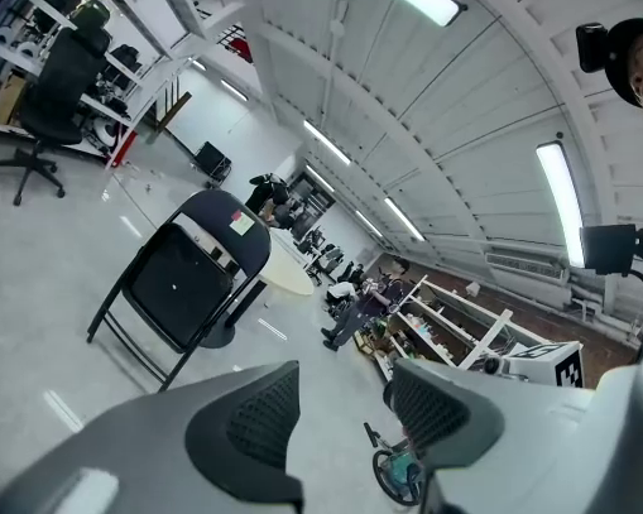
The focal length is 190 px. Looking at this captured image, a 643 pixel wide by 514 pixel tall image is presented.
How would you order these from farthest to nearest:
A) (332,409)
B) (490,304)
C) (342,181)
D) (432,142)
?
(342,181)
(490,304)
(432,142)
(332,409)

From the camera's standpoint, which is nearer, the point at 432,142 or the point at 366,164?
the point at 432,142

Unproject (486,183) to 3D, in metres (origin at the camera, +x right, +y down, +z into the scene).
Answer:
(1.961, -0.943, 1.747)

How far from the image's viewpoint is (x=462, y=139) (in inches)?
62.80

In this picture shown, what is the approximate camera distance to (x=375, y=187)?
4279 mm

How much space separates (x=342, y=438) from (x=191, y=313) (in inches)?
57.67

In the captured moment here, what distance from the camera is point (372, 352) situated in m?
3.198

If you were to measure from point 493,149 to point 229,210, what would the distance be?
236.4 cm

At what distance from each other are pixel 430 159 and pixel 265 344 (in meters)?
2.962

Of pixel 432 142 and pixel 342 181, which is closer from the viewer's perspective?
pixel 432 142

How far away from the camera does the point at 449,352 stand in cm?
216.1

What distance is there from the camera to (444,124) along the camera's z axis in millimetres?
1647

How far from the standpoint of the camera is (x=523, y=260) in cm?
171.7

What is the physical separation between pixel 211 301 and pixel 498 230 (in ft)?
10.947

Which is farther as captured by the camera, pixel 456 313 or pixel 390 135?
pixel 456 313

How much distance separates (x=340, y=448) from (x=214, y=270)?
1515 millimetres

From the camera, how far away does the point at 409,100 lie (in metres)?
1.737

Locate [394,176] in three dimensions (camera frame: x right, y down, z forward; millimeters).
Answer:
(1357, -1570, 3342)

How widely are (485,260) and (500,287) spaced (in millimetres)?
653

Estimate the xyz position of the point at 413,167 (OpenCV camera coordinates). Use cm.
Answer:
(143.3, -147.0, 270.4)

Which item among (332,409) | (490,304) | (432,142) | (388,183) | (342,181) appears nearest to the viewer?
(332,409)

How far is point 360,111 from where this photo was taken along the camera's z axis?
254.6 centimetres

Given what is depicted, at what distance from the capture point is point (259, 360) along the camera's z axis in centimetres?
139.5
